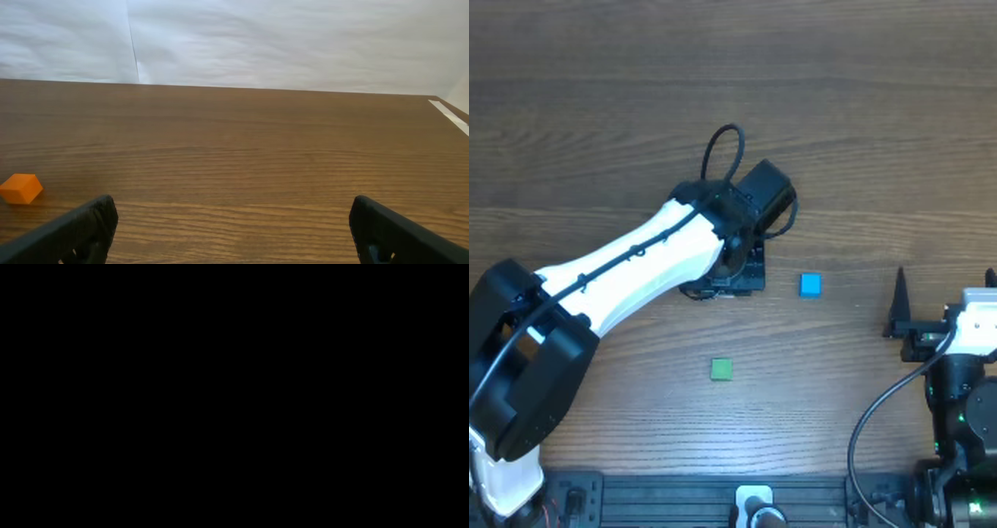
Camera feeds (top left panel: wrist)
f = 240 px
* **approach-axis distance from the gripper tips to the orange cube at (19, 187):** 4.6 inches
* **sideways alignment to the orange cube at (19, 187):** left: 10.4 inches
